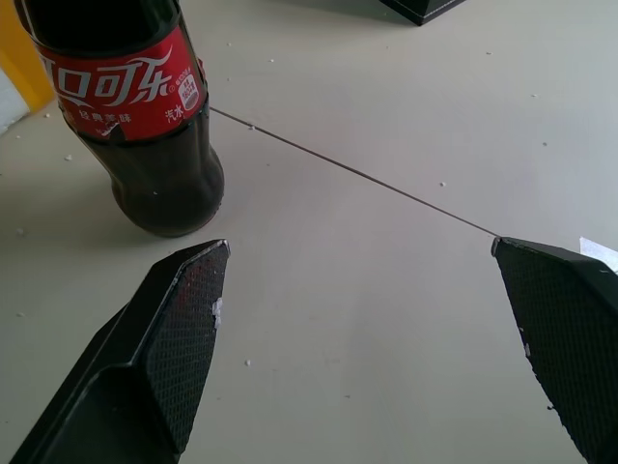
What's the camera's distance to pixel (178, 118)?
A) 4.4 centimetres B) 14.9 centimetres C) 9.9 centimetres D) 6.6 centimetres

B) 14.9 centimetres

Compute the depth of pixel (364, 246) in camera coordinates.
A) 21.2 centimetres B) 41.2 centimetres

A) 21.2 centimetres

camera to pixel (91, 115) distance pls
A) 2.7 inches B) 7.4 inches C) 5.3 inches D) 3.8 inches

C) 5.3 inches

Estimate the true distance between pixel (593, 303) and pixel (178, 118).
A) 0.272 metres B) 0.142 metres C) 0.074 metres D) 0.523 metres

B) 0.142 metres

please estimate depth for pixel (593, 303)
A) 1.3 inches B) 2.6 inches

B) 2.6 inches

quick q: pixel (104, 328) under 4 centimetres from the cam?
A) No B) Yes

A) No

